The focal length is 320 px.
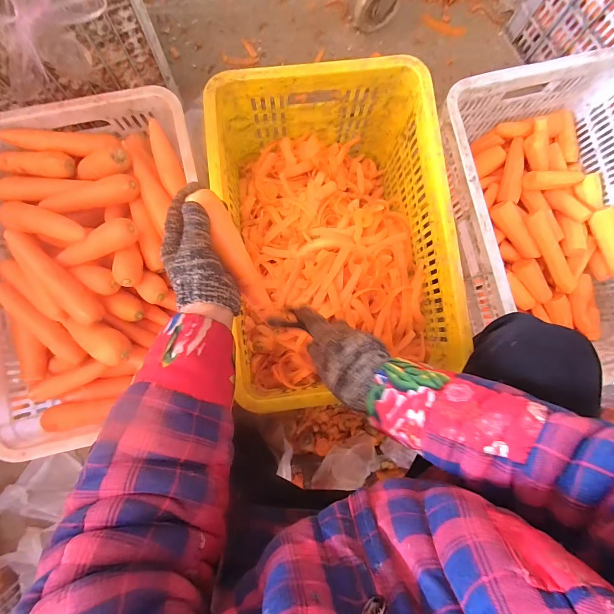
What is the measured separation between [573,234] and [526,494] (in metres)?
0.59

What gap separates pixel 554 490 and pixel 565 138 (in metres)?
0.74

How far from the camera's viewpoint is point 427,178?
520 millimetres

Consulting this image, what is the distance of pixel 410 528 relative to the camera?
0.706 feet

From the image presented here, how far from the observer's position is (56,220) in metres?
0.48

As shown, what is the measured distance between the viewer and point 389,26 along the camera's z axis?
0.81 m

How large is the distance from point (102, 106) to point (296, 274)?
40.8cm

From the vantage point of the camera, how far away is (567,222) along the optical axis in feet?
2.08

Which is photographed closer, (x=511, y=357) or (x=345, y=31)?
(x=511, y=357)

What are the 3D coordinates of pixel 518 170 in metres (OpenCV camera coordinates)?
(0.425, -0.274, 0.637)

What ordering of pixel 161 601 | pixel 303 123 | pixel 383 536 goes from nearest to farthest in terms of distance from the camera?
1. pixel 161 601
2. pixel 383 536
3. pixel 303 123

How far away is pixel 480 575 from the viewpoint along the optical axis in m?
0.16

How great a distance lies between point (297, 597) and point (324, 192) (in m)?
0.56

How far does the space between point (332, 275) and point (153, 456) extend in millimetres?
379

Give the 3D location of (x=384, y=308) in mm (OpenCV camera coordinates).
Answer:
(135, 2, 553)

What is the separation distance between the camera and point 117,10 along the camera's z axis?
1.685 feet

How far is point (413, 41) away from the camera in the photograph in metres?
0.84

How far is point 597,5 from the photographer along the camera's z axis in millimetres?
652

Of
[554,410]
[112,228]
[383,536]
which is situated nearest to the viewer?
[383,536]

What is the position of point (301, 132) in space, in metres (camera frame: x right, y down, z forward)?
(-0.012, -0.346, 0.632)

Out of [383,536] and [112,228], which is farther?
[112,228]

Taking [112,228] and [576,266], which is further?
[576,266]

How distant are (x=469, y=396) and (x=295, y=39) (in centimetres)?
96.9
